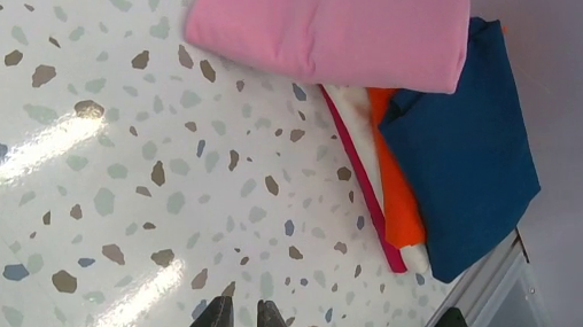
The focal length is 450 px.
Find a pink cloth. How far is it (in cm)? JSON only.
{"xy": [372, 20], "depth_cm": 33.3}
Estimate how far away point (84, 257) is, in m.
0.33
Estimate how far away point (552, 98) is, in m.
0.53
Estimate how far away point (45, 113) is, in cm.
31.9
